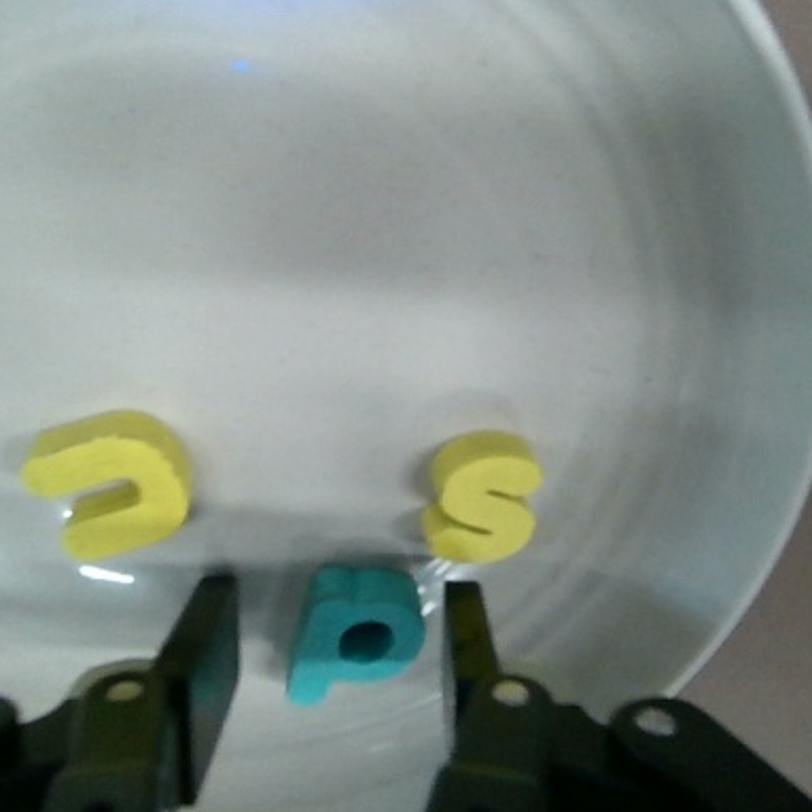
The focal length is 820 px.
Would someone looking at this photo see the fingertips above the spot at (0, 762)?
yes
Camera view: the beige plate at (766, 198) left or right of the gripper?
right
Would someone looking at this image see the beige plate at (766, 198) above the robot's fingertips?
yes
